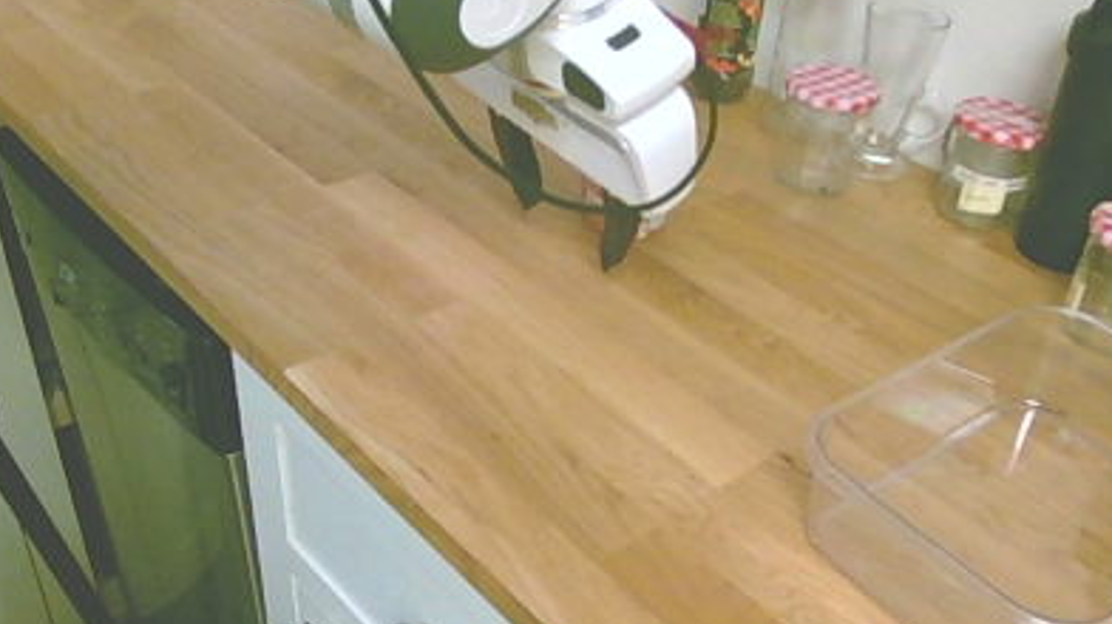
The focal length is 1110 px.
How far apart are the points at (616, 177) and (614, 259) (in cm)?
9.6
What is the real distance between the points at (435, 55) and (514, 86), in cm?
17.6
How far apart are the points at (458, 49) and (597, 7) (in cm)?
11.0
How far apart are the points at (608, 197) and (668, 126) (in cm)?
8.8
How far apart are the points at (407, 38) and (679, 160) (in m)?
0.190
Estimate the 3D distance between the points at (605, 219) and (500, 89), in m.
0.106
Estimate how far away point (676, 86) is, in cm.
61.1
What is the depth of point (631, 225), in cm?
72.6
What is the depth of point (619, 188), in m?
0.665
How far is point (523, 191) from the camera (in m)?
0.786
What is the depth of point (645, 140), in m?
0.613
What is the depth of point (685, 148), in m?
0.636
